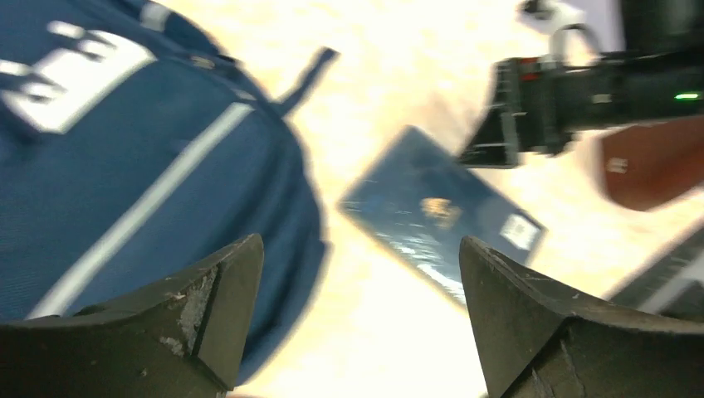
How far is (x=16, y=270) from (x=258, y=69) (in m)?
0.326

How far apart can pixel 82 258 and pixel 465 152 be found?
0.364 m

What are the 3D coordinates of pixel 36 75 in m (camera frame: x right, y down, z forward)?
(-0.279, -0.107, 0.308)

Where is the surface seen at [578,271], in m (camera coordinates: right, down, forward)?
(0.284, 0.094, 0.459)

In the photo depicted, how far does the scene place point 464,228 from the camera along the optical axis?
1.403 feet

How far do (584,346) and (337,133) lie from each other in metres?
0.413

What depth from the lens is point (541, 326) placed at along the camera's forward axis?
8.1 cm

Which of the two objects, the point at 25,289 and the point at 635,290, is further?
the point at 635,290

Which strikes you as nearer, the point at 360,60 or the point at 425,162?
the point at 425,162

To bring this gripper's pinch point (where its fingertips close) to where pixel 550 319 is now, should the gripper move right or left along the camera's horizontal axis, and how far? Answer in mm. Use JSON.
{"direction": "right", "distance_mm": 41}

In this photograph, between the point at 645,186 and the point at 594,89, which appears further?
the point at 645,186

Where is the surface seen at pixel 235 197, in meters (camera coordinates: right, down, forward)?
(-0.107, -0.001, 0.314)

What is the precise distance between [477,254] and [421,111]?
40.0cm

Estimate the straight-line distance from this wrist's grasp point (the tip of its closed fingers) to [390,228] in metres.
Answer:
0.262

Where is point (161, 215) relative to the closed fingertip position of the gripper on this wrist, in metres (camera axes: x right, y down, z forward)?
(-0.160, -0.006, 0.142)

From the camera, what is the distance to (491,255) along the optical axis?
0.116m

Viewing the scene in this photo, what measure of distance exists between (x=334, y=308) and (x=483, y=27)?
0.501 meters

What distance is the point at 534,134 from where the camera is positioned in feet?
1.131

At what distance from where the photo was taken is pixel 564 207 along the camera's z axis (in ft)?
1.604

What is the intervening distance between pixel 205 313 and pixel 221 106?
28.0cm

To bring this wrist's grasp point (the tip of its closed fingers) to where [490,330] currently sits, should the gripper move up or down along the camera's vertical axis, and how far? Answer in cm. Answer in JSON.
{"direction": "down", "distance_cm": 2.2}

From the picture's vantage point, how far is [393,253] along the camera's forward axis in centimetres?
41.7

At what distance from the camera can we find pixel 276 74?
1.540ft

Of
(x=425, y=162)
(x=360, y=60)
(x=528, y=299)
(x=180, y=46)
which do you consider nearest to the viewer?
(x=528, y=299)

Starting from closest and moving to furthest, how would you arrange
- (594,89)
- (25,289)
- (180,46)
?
(25,289), (594,89), (180,46)

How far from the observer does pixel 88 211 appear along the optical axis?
0.932 ft

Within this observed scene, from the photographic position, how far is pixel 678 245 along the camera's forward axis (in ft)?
1.668
